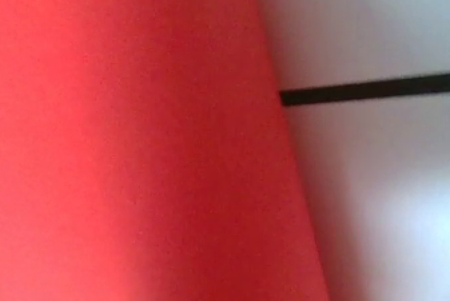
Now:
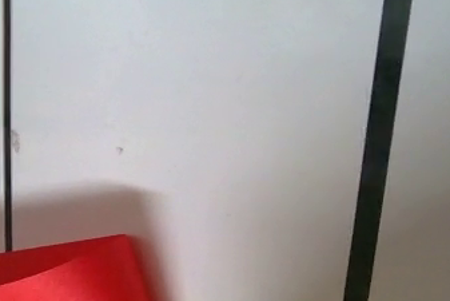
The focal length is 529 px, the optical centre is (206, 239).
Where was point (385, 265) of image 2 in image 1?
out of view
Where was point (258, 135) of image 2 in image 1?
out of view
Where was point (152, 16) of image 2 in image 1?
out of view
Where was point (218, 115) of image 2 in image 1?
out of view
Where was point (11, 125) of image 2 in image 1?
out of view
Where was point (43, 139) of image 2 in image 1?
out of view
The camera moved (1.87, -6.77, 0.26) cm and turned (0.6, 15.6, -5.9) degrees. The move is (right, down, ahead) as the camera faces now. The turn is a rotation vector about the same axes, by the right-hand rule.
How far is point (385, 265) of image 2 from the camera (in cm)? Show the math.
Same point in image 1: out of view, so can't triangulate
Depth by eye ≈ 7.6 cm
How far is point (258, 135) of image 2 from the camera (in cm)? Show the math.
Same point in image 1: out of view, so can't triangulate
Depth by eye ≈ 8.8 cm
